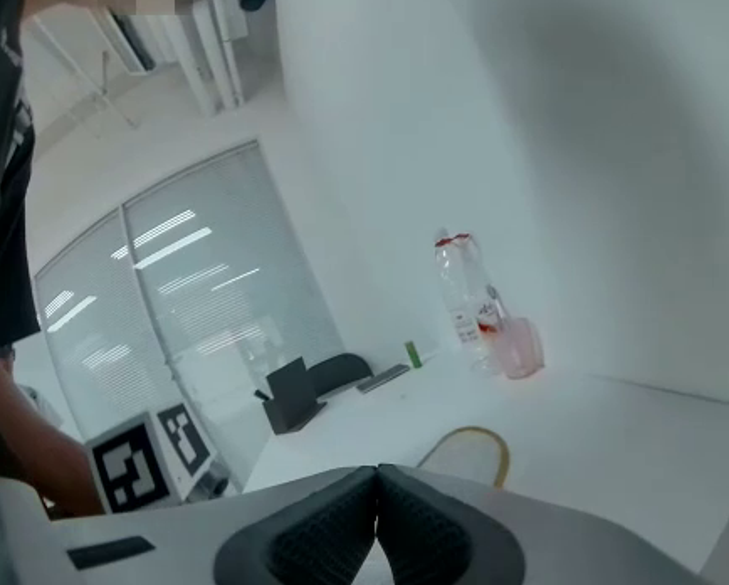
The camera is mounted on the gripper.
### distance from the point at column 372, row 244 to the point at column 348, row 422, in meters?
roughly 0.803 metres

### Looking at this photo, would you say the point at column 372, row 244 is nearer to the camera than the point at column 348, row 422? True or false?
false

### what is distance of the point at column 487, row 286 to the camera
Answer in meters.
roughly 0.466 metres

